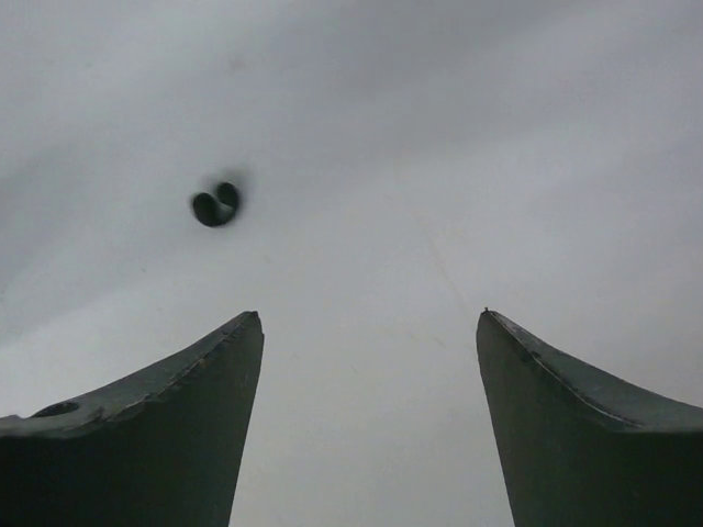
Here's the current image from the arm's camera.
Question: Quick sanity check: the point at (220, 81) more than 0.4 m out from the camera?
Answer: nope

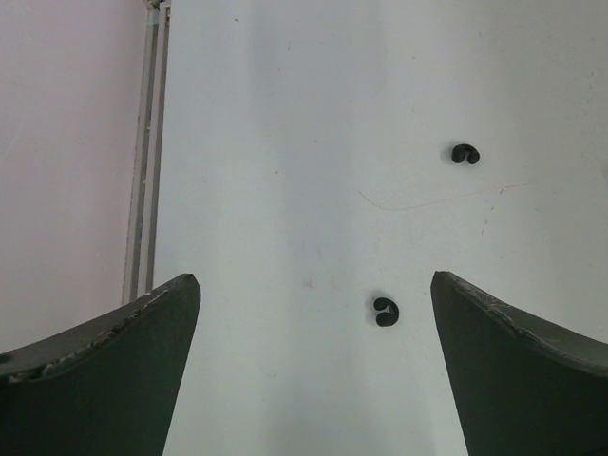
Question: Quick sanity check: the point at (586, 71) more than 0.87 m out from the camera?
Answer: nope

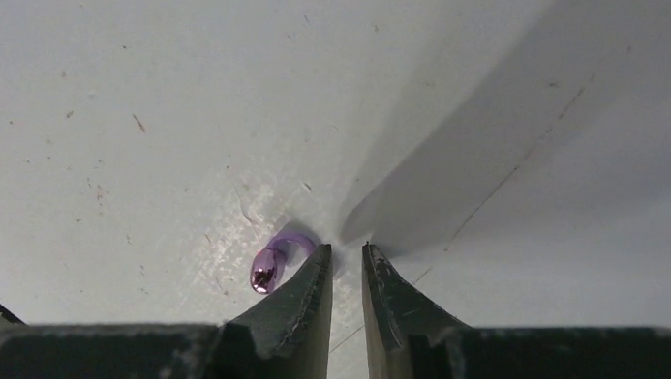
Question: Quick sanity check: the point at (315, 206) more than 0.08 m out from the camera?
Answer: yep

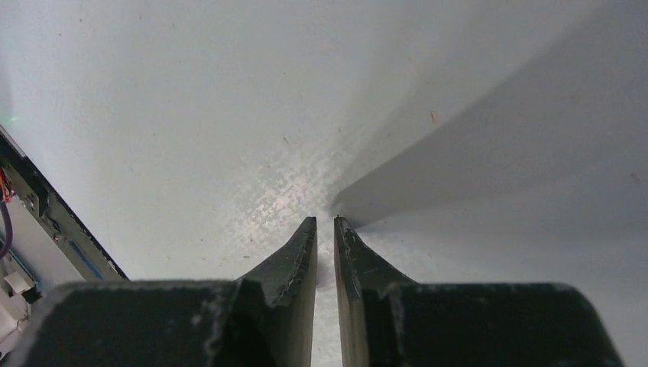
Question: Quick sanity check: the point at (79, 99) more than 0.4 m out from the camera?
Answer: nope

